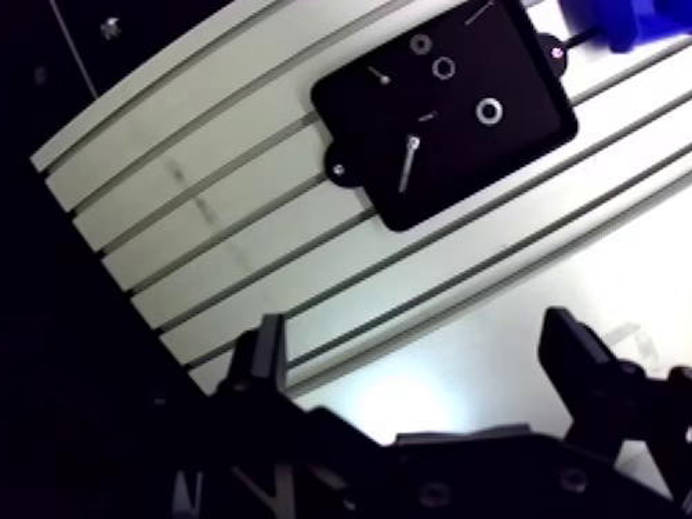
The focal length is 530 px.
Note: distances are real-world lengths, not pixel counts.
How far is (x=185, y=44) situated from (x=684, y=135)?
48.7 cm

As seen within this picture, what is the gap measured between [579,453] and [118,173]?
1.538ft

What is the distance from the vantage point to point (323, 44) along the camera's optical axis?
43.0 cm

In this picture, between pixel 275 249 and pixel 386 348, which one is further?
pixel 386 348

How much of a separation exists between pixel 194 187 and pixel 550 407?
441 mm

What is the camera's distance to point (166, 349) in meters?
0.565

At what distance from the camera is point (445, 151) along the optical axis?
1.487 ft

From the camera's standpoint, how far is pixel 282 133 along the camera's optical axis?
0.456m

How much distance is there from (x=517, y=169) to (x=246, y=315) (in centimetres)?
29.2

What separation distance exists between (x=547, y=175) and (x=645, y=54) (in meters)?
0.161

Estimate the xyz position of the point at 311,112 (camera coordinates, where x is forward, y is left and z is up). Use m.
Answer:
(0.450, 0.029, 0.128)

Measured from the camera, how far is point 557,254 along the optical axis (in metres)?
0.488

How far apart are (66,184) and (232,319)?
0.705 ft

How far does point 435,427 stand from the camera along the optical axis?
55.2 cm

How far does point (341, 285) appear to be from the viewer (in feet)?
1.665

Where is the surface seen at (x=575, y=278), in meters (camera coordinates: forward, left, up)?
(0.491, -0.227, -0.018)

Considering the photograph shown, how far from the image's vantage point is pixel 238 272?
1.635 feet

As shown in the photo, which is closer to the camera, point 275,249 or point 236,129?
point 236,129

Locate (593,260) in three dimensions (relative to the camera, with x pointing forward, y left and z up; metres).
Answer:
(0.485, -0.245, 0.000)

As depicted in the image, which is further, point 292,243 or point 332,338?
point 332,338

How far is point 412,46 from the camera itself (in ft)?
1.374
